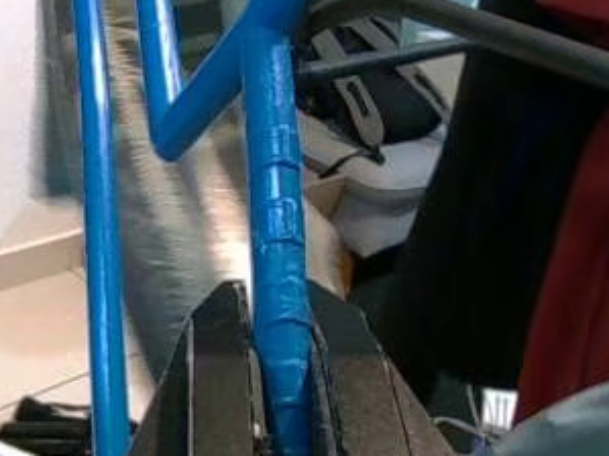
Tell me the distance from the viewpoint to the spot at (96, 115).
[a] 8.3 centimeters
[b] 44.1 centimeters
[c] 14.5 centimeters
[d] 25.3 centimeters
c

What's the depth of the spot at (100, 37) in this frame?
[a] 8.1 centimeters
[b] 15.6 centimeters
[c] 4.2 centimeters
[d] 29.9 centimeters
b

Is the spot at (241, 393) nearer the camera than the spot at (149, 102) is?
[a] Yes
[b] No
a

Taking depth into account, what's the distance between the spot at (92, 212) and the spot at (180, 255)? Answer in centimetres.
1.7 centimeters

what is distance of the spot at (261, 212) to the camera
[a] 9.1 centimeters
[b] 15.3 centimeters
a

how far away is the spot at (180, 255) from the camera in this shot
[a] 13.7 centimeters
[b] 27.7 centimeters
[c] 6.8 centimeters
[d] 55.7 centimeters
a

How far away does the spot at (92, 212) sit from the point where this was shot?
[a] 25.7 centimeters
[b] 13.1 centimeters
b

